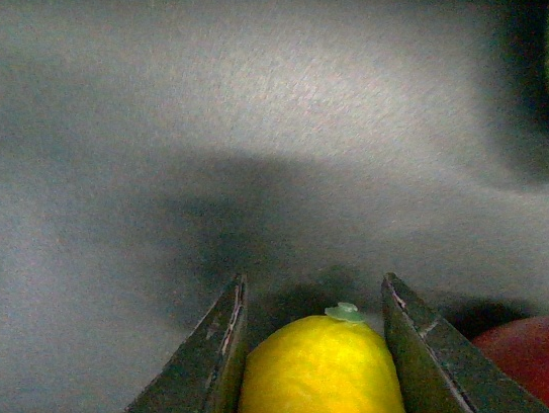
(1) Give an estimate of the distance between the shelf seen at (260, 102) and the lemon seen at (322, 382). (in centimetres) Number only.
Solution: 8.4
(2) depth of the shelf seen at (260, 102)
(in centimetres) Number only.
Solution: 12.7
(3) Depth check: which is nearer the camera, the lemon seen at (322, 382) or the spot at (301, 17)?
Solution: lemon seen at (322, 382)
